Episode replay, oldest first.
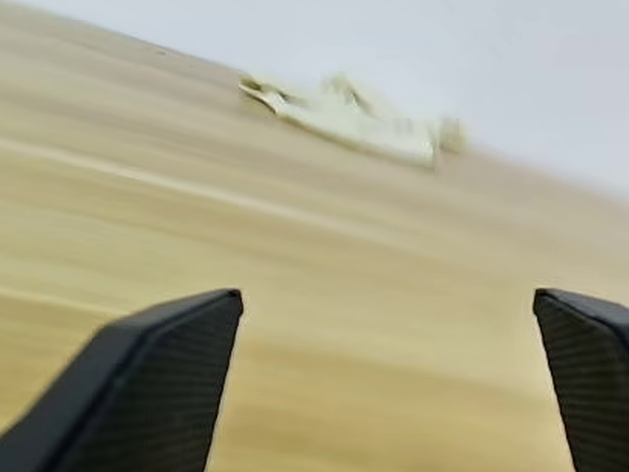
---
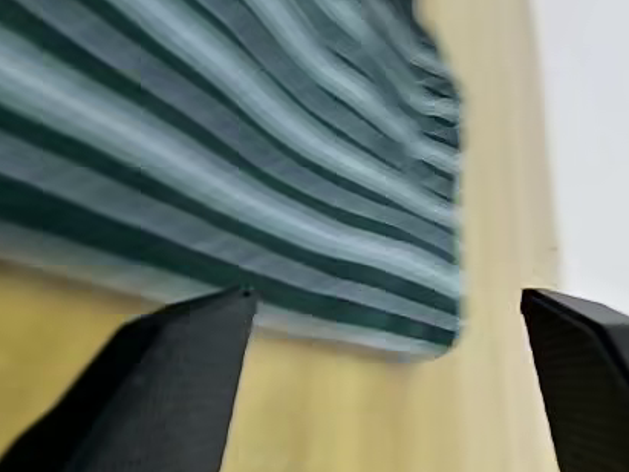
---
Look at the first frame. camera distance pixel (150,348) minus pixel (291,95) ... -484 millimetres
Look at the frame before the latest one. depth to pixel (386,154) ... 516 millimetres
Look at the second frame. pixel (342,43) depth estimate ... 257 millimetres
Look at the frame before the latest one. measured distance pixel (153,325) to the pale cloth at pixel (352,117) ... 511 millimetres
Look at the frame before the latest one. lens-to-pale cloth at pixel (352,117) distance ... 553 millimetres
